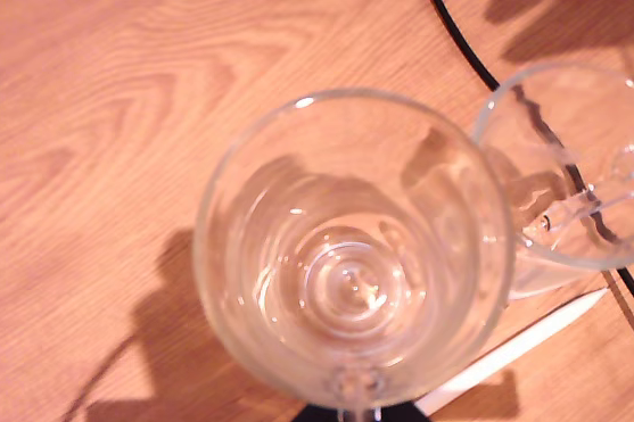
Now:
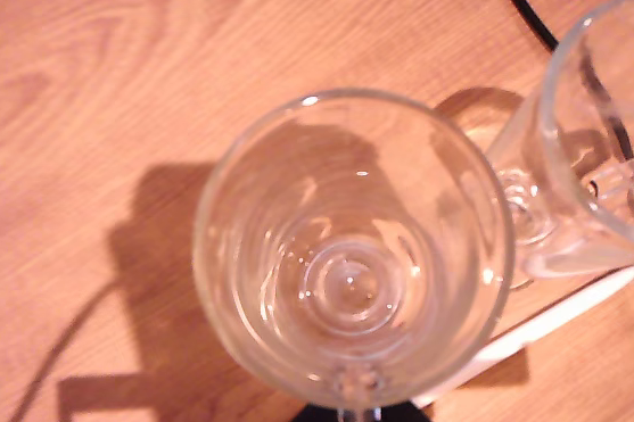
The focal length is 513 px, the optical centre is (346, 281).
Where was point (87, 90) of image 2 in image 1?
[105, 160]
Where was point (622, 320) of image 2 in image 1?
[590, 340]
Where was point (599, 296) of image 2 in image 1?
[566, 319]
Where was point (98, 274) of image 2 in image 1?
[116, 319]
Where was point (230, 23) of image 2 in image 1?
[228, 98]
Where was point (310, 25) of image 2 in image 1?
[297, 96]
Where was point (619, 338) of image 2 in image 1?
[589, 357]
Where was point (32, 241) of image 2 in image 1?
[58, 293]
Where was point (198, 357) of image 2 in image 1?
[205, 390]
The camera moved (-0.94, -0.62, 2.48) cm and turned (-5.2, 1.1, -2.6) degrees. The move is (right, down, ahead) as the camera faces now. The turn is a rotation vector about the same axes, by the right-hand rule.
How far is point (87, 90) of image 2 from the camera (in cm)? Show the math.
Same point in image 1: (105, 160)
Lens distortion: small
Without the rotation = (105, 160) rotated by (5.2, -1.1, 2.6) degrees = (93, 97)
Shift in y = 97 - 90 = 7 px, too small to triangulate
Estimated depth ~ 21.8 cm
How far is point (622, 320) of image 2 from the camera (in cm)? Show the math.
Same point in image 1: (590, 340)
Lens distortion: small
Without the rotation = (590, 340) rotated by (5.2, -1.1, 2.6) degrees = (575, 303)
Shift in x = 575 - 622 = -47 px
Pixels from centre = 575 - 346 = 229 px
Depth = (focal length * move right - pixels from centre * move ahead) / shift = (513 * (-0.94) - 229 * 2.48) / (-47) = (-482.22 - 567.92) / (-47) = -1050.14 / (-47) = 22.3 cm
